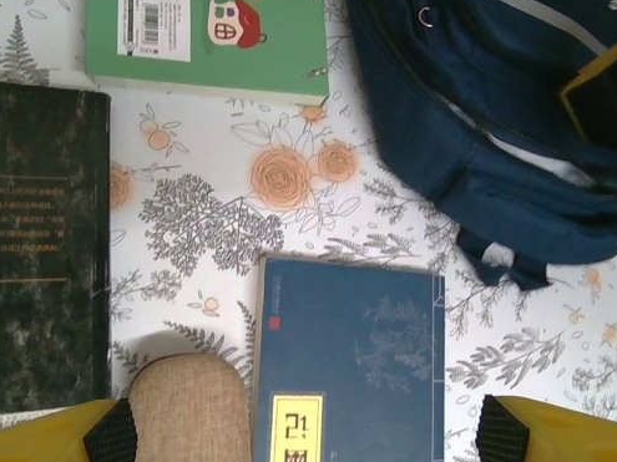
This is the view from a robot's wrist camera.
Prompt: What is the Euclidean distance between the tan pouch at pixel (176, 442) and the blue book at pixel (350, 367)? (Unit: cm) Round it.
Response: Approx. 11 cm.

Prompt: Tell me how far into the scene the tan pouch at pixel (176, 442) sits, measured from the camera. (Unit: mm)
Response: Approx. 235 mm.

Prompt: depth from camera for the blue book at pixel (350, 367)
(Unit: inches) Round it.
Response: Approx. 12 in.

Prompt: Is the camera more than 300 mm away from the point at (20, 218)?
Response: No.

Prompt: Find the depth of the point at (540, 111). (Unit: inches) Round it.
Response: Approx. 14 in.

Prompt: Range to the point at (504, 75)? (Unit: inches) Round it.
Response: Approx. 13 in.

